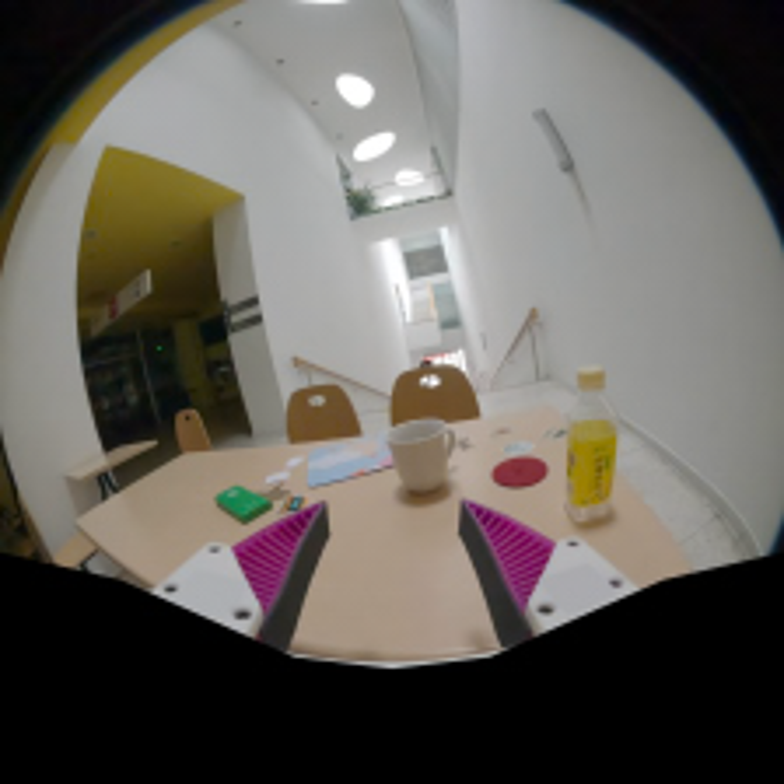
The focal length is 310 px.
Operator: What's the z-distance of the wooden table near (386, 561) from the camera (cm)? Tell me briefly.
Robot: That's 30.8 cm.
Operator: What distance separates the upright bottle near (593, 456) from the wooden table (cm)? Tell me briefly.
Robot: It's about 25.2 cm.
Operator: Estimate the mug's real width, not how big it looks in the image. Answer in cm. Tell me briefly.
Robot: Looks like 8.3 cm.
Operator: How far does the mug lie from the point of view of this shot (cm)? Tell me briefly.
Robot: Looks like 41.9 cm.
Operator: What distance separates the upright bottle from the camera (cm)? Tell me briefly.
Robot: The depth is 26.1 cm.
